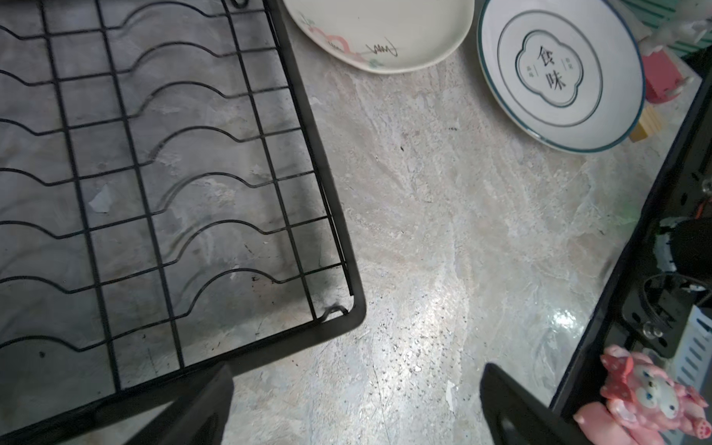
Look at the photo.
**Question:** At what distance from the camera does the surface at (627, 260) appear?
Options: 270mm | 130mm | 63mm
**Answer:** 270mm

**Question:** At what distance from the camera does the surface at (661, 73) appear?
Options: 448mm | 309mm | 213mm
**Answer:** 309mm

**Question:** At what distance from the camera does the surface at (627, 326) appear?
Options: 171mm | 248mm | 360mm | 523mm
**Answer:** 248mm

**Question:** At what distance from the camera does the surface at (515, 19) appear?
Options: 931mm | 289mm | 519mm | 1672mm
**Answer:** 289mm

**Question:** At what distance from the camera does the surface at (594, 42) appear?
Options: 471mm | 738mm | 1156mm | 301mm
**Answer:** 301mm

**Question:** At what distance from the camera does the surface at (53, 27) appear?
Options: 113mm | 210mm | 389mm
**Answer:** 210mm

